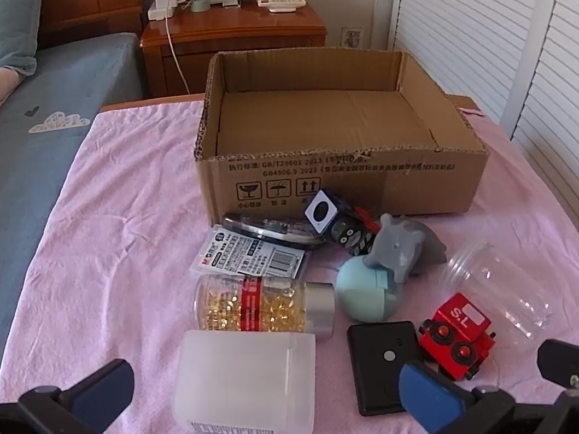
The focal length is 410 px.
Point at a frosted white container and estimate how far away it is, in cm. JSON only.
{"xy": [249, 383], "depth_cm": 22.7}
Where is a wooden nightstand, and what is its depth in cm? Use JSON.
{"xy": [246, 26], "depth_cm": 90.2}
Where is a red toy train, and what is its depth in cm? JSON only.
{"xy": [456, 337], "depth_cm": 25.9}
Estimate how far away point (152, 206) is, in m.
0.382
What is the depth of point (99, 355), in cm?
28.3
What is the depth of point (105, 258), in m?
0.343
